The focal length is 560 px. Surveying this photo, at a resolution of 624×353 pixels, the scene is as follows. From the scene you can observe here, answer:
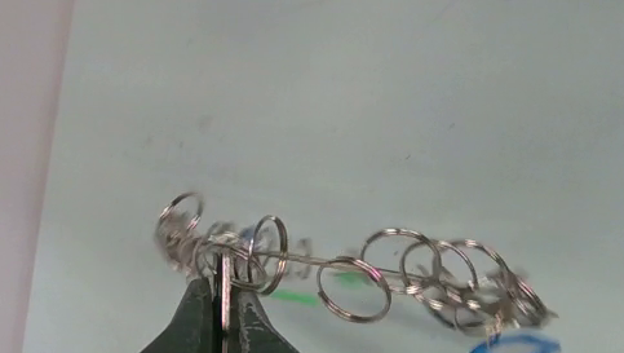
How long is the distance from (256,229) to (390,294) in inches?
5.12

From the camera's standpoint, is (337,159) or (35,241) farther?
(35,241)

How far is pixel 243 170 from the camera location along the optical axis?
19.80 inches

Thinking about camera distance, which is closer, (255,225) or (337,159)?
(337,159)

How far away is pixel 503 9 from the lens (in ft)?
1.286

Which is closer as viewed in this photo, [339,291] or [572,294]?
[572,294]

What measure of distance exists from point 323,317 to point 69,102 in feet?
1.453

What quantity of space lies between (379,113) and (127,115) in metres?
0.310

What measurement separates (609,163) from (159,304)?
409mm

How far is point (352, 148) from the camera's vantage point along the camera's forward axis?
0.443m

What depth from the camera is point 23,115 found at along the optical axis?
0.667 meters

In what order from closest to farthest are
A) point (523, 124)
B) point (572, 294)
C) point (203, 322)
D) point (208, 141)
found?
1. point (203, 322)
2. point (572, 294)
3. point (523, 124)
4. point (208, 141)

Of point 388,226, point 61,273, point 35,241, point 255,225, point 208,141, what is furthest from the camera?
point 35,241

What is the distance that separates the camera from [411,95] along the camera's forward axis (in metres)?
0.421

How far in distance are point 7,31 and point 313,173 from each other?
1.447 feet

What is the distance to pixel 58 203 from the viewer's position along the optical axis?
674 millimetres

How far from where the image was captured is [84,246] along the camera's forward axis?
633mm

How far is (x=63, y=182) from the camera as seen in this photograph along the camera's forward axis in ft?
2.196

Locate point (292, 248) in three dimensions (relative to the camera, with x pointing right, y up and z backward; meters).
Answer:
(-0.017, -0.061, -0.465)

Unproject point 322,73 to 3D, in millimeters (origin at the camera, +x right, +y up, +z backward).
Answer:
(7, 83, -466)

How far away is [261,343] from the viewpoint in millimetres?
96

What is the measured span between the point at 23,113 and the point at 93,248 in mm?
202

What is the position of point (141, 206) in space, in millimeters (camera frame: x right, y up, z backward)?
(-184, -32, -581)
